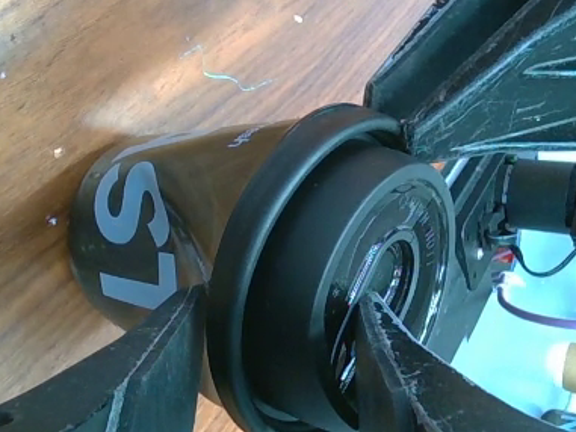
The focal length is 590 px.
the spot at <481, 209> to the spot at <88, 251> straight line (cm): 36.5
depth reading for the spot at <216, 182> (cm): 14.2
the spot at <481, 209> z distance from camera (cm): 47.4
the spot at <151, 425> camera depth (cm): 9.0
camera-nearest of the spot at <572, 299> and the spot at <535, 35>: spot at <535, 35>
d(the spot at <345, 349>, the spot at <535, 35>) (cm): 8.7
